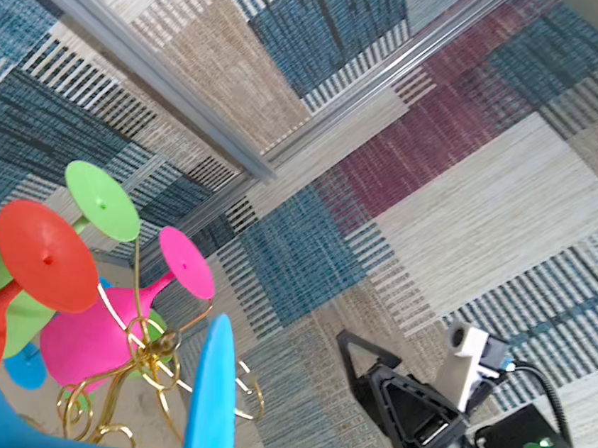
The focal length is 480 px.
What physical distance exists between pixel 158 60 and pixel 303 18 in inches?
10.18

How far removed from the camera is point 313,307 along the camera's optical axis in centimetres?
97.1

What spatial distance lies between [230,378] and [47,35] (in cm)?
56.5

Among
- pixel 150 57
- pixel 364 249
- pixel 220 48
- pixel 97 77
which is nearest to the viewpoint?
pixel 150 57

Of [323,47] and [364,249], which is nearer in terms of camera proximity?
[323,47]

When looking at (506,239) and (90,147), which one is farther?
(506,239)

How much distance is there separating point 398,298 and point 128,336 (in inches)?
26.32

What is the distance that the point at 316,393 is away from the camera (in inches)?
36.87

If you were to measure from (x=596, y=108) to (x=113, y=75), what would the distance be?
0.757 m

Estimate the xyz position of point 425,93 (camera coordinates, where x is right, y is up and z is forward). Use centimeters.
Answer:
(22.1, 22.8, 99.5)

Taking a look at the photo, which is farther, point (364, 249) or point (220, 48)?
point (364, 249)

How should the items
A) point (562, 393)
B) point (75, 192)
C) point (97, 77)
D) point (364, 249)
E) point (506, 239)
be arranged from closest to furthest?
point (75, 192)
point (97, 77)
point (562, 393)
point (506, 239)
point (364, 249)

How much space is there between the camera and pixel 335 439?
2.981ft

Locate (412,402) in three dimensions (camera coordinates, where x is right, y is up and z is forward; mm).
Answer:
(98, -155, 471)

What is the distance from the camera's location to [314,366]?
3.111ft

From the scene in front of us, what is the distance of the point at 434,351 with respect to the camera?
0.891 metres

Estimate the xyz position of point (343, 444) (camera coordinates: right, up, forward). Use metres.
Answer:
(0.072, -0.380, 0.903)

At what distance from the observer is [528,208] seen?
0.895 m

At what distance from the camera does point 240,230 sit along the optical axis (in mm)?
1055

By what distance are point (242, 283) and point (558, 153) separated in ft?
1.932

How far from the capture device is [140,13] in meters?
0.593

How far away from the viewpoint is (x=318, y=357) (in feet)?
3.114

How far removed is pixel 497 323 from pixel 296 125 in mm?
489
